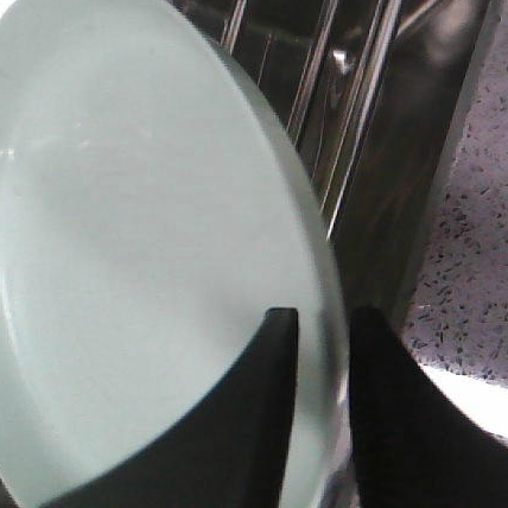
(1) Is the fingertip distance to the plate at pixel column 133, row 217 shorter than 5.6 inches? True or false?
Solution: true
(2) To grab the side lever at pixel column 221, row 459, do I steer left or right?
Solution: left
